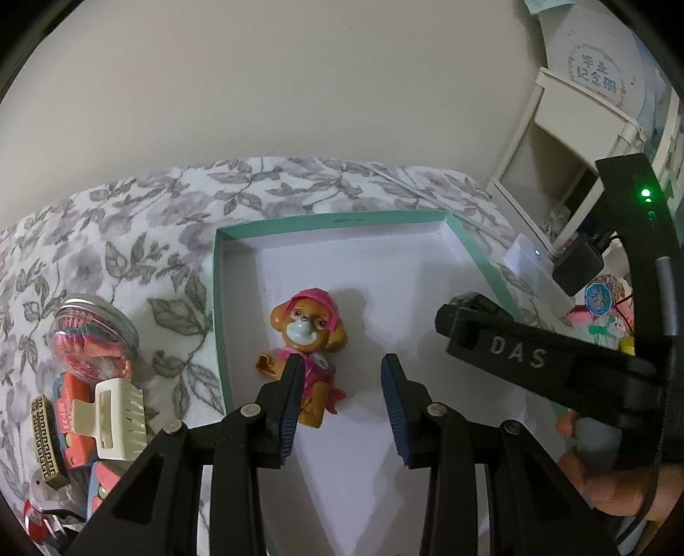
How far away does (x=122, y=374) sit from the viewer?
0.377ft

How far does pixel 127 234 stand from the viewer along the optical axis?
0.678 feet

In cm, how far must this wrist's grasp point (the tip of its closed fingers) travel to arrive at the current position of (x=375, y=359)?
5.6

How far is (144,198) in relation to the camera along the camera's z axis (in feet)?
0.799

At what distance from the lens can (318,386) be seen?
5.35 inches

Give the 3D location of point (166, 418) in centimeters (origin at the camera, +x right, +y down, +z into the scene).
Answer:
(-11.4, 8.1, 13.0)

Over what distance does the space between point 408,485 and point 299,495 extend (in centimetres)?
6.8

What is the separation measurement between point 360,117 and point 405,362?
33.2cm

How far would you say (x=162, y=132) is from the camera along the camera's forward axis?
9.89 inches

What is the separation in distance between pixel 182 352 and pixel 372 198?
256 mm

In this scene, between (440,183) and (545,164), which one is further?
(545,164)

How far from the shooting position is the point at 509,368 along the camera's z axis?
0.247 ft

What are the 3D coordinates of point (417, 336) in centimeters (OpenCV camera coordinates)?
(5.9, 3.3, 19.6)

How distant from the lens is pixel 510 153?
1.261 ft

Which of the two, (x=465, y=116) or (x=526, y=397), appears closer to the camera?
(x=526, y=397)

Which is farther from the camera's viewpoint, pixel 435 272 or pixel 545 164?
pixel 545 164

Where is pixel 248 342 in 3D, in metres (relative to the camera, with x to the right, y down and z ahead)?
(-0.064, 0.033, 0.171)

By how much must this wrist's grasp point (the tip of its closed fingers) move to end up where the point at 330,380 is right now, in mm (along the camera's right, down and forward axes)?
(-6, 14, 13)

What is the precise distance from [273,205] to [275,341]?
156 mm

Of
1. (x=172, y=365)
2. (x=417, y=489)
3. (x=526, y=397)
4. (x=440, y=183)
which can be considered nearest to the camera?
(x=417, y=489)

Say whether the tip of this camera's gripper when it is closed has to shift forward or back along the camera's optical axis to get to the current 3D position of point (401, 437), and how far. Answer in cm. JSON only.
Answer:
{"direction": "back", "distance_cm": 5.3}

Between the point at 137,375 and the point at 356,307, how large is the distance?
17.5 centimetres

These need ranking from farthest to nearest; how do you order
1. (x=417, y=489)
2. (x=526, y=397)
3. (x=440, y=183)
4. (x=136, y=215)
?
(x=440, y=183)
(x=136, y=215)
(x=526, y=397)
(x=417, y=489)

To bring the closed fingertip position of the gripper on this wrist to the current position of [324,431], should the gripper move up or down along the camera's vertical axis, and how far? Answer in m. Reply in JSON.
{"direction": "down", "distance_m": 0.050}

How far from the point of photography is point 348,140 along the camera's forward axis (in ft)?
1.119

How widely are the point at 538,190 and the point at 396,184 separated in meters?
0.464

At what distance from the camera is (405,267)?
23.6 cm
